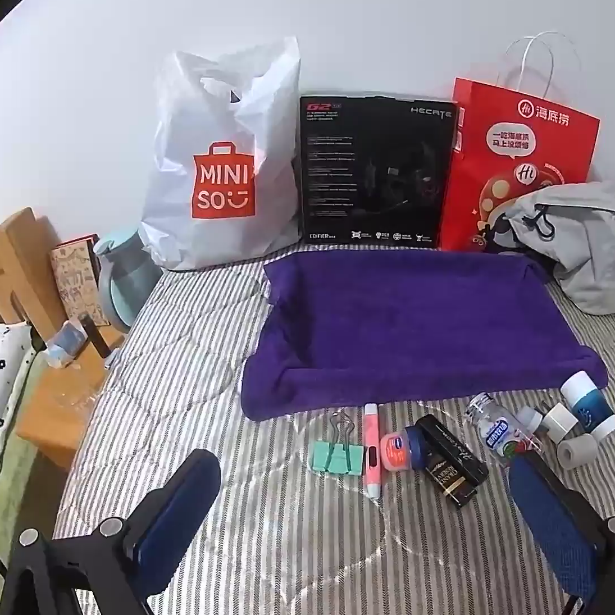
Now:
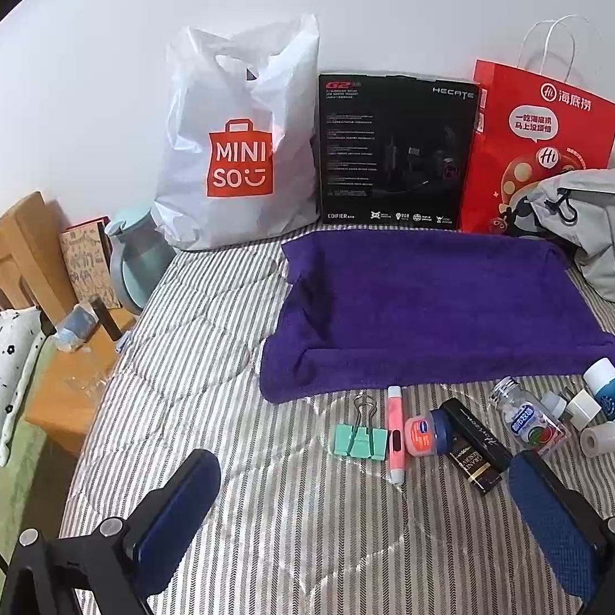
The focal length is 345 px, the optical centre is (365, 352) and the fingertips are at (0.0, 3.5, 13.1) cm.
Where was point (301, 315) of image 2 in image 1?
[281, 335]
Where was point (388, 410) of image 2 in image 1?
[365, 427]
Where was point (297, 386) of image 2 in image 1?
[278, 404]
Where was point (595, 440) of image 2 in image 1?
[572, 452]
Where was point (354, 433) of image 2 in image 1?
[332, 450]
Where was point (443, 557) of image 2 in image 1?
[420, 568]
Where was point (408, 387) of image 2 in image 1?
[384, 405]
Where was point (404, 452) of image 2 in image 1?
[380, 467]
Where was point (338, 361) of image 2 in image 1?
[317, 380]
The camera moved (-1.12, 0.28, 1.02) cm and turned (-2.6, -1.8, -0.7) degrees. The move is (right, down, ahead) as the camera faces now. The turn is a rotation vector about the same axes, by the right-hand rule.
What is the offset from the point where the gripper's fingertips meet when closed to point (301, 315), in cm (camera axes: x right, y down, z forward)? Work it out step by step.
In image 1: (281, 335)
Lens distortion: small
Corrected for the turn = (281, 335) rotated by (2.6, 1.8, 0.7) degrees = (292, 318)
Shift in x = 292 − 301 = -9 px, too small to triangulate
Estimated depth ≈ 32.1 cm
Right of the camera ≈ -6.1 cm
Down from the camera ≈ -3.5 cm
From the fingertips = (right, down, depth) − fingertips = (-6.1, -3.5, 32.1) − (0.0, 3.5, 13.1) = (-6.1, -7.0, 19.0) cm
Would the fingertips close on that exact spot? no
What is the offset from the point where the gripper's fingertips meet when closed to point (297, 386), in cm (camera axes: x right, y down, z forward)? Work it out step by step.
In image 1: (278, 404)
Lens distortion: small
Corrected for the turn = (278, 404) rotated by (2.6, 1.8, 0.7) degrees = (289, 387)
Shift in x = 289 − 297 = -8 px, too small to triangulate
Estimated depth ≈ 30.0 cm
Right of the camera = (x − centre x) × depth ÷ focal length = (297 − 365) × 30.0 ÷ 345 = -5.9 cm
Down from the camera = (y − centre y) × depth ÷ focal length = (386 − 352) × 30.0 ÷ 345 = 3.0 cm
From the fingertips = (right, down, depth) − fingertips = (-5.9, 3.0, 30.0) − (0.0, 3.5, 13.1) = (-5.9, -0.5, 16.9) cm
Would the fingertips close on that exact spot? no
